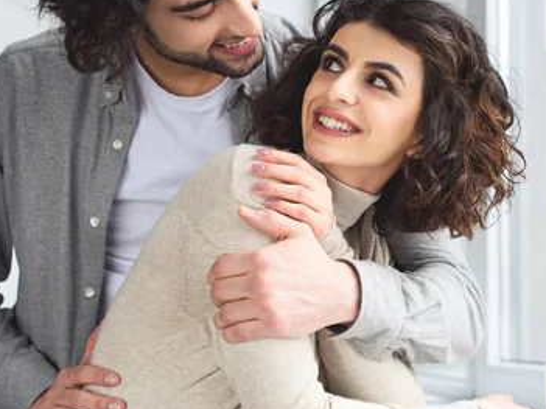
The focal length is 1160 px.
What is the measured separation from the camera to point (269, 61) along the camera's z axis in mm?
1691

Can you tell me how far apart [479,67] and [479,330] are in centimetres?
31

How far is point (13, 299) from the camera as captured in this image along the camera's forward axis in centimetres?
312

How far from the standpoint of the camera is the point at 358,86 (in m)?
1.32

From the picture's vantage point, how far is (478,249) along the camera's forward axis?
222cm

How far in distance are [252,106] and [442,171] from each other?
12.2 inches

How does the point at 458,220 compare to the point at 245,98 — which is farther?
the point at 245,98

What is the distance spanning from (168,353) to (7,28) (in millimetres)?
2156

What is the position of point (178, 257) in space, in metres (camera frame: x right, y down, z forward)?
(-0.10, 0.05, 1.20)

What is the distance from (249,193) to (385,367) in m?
0.26

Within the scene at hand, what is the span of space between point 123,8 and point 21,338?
1.60 ft

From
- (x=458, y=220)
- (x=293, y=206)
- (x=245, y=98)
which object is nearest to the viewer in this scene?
(x=293, y=206)

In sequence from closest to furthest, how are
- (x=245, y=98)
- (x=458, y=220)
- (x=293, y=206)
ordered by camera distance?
(x=293, y=206) → (x=458, y=220) → (x=245, y=98)

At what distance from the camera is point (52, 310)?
1.62 m

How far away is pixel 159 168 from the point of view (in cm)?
165

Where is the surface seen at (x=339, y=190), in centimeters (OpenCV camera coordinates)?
(8, -2, 134)

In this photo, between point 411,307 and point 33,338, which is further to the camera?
point 33,338

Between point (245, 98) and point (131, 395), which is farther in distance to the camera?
point (245, 98)

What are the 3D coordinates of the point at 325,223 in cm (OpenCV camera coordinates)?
(6, 2, 122)

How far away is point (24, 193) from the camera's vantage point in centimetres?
164

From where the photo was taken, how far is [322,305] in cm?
115

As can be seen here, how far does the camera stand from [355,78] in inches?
52.2

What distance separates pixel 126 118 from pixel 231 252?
1.76 feet
